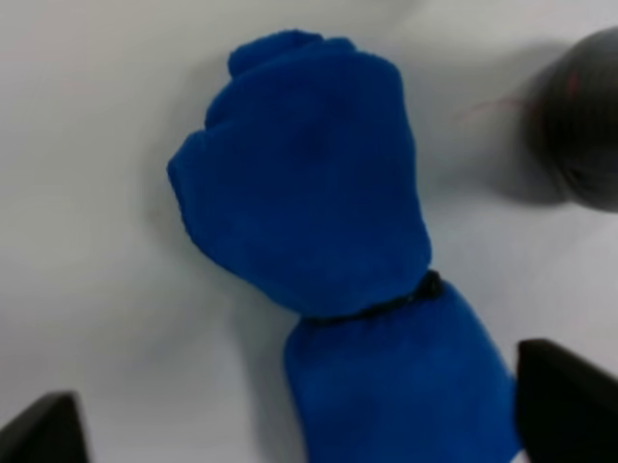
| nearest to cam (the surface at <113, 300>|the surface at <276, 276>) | the surface at <276, 276> |
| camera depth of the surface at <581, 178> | 19 centimeters |
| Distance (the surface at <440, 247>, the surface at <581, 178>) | 5 centimeters |
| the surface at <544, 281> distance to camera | 22 centimeters |
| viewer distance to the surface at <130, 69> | 21 centimeters |
